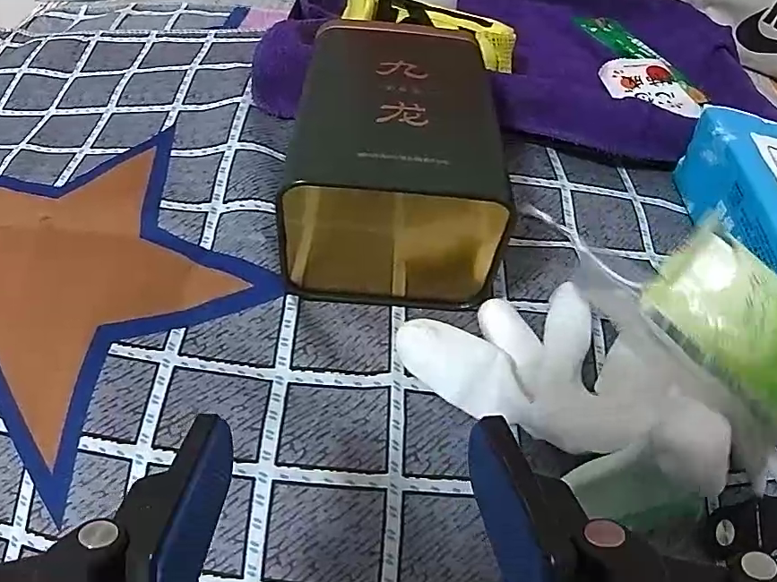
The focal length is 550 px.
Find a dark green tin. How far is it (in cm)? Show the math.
Position in the image: (395, 149)
Endpoints: (287, 155), (507, 173)
Size in the image = √((507 − 287)² + (173 − 155)²) = 221 px
Real size ≈ 7.4 cm
Distance = focal length × real size ÷ size in the image = 550 × 7.4 ÷ 221 = 18.4 cm
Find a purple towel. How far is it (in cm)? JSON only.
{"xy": [574, 60], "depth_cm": 34.2}
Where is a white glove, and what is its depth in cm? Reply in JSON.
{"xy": [548, 372], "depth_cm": 18.2}
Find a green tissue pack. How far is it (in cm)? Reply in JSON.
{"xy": [740, 329], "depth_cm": 14.4}
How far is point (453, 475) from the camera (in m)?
0.176
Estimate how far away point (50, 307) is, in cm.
20.5
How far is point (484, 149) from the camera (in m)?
0.184
